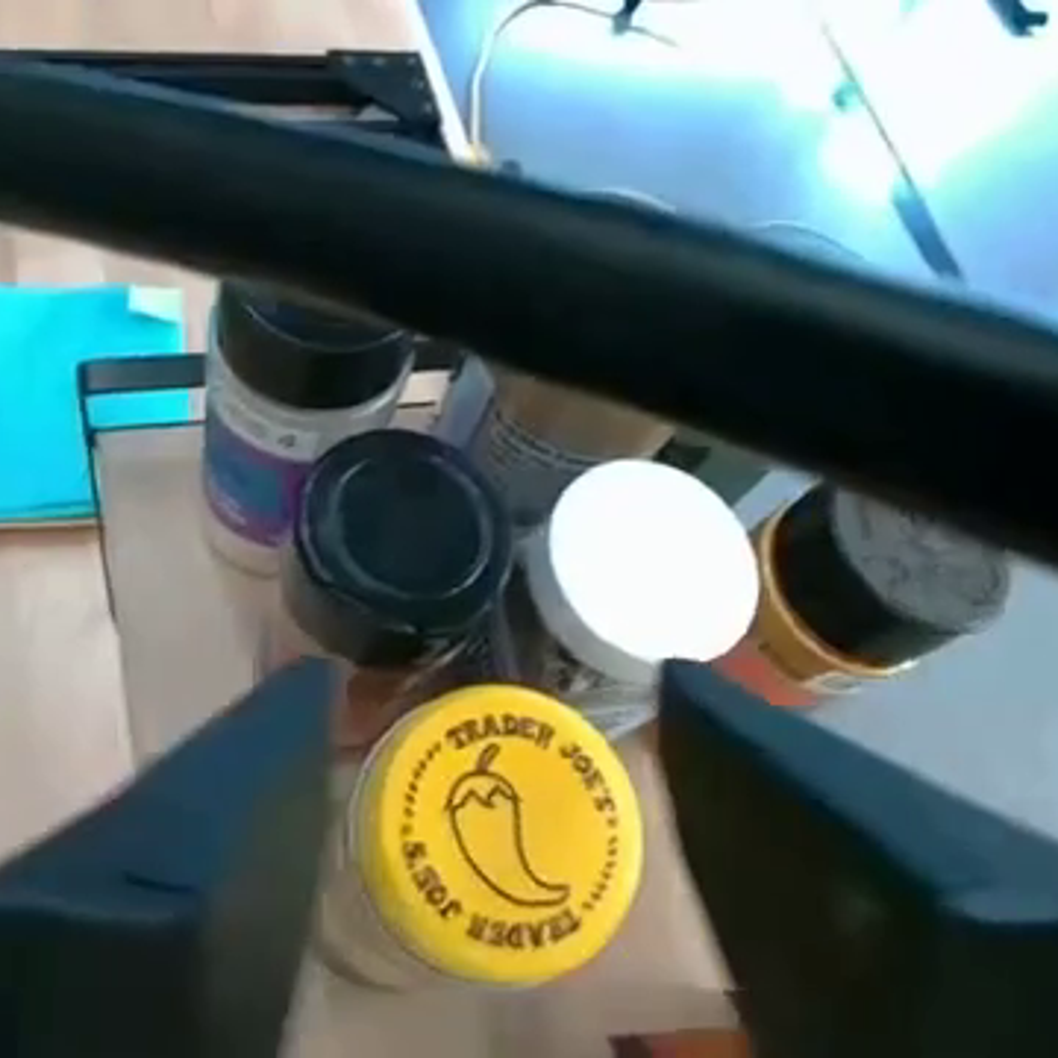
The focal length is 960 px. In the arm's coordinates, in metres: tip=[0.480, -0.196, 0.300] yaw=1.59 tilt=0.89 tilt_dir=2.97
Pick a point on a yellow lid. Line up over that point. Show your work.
Yellow lid: at (424, 886)
Going straight down, the gripper lands at: (404, 798)
Offset right in the image ≈ 0.003 m
Offset up in the image ≈ -0.013 m
Image right, in the arm's axes = (cos(yaw), sin(yaw)) = (cos(1.59), sin(1.59)) = (-0.019, 1.000)
Image up, in the arm's axes = (-sin(yaw), cos(yaw)) = (-1.000, -0.019)
Move = offset right · image right + offset up · image up = 0.003 · (-0.019, 1.000) + (-0.013) · (-1.000, -0.019) = (0.013, 0.003) m
New position = tip + move = (0.480, -0.196) + (0.013, 0.003) = (0.493, -0.193) m
Length of the move = √(0.013² + 0.003²) = 0.013 m
Already lined up (within 0.02 m)? 0.013 < 0.02, so yes
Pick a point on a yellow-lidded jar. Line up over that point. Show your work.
Yellow-lidded jar: at (509, 824)
Going straight down, the gripper lands at: (404, 798)
Offset right in the image ≈ 0.017 m
Offset up in the image ≈ -0.003 m
Image right, in the arm's axes = (cos(yaw), sin(yaw)) = (cos(1.59), sin(1.59)) = (-0.019, 1.000)
Image up, in the arm's axes = (-sin(yaw), cos(yaw)) = (-1.000, -0.019)
Move = offset right · image right + offset up · image up = 0.017 · (-0.019, 1.000) + (-0.003) · (-1.000, -0.019) = (0.003, 0.017) m
New position = tip + move = (0.480, -0.196) + (0.003, 0.017) = (0.483, -0.179) m
Length of the move = √(0.003² + 0.017²) = 0.017 m
Already lined up (within 0.02 m)? 0.017 < 0.02, so yes
